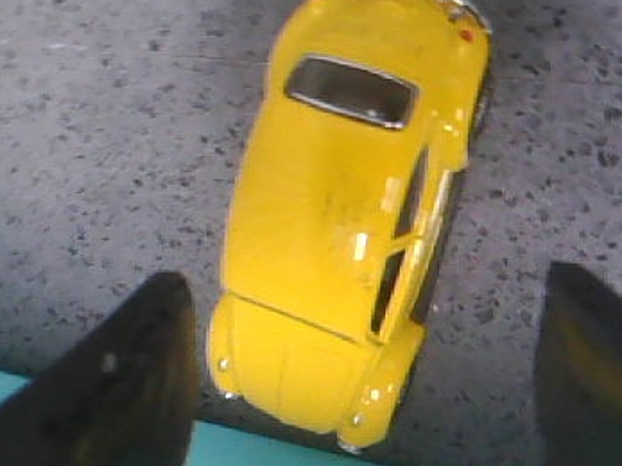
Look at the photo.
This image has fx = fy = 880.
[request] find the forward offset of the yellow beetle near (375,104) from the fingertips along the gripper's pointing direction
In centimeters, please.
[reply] It's 6.5 cm.
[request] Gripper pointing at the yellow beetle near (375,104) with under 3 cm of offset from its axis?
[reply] yes
